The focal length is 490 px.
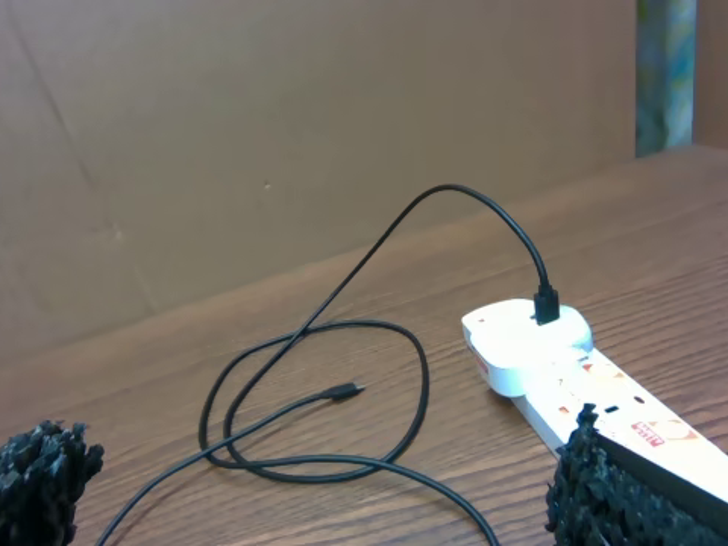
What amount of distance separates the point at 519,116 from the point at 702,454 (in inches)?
18.11

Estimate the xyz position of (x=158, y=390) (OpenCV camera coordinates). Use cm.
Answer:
(-19.7, 11.3, 45.6)

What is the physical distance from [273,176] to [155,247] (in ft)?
0.563

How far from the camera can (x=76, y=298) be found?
1.947ft

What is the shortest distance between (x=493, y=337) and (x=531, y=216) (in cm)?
30.9

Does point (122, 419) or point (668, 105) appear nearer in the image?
point (122, 419)

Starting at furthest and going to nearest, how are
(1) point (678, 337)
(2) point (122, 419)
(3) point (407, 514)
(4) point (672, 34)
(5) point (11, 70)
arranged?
(4) point (672, 34) > (5) point (11, 70) > (2) point (122, 419) > (1) point (678, 337) > (3) point (407, 514)

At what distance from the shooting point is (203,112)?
542mm

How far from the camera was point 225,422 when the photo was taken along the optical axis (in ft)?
1.272

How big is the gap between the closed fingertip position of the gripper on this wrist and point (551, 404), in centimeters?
24.0

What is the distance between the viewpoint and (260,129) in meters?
0.560

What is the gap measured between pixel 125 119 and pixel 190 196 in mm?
110

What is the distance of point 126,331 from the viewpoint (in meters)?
0.590

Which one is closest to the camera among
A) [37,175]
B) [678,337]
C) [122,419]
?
[678,337]

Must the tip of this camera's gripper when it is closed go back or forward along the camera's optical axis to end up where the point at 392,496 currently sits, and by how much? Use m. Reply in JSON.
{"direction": "forward", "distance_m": 0.202}

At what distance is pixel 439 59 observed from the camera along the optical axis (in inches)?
22.45

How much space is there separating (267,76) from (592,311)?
405 mm

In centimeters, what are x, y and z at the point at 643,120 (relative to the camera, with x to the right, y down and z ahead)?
(35.4, -19.4, 65.0)

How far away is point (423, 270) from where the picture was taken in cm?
54.2

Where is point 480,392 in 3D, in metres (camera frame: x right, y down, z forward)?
(0.082, 0.085, 0.358)

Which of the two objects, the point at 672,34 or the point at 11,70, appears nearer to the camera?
the point at 11,70

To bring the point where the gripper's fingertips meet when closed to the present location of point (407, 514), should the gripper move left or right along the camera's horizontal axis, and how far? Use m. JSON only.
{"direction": "right", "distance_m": 0.032}

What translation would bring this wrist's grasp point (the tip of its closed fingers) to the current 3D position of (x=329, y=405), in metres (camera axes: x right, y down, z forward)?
(-0.019, 0.069, 0.287)

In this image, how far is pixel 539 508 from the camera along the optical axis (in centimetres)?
26.9

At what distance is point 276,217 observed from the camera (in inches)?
23.77

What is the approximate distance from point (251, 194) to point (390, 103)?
19.7cm

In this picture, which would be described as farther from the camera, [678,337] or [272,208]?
[272,208]
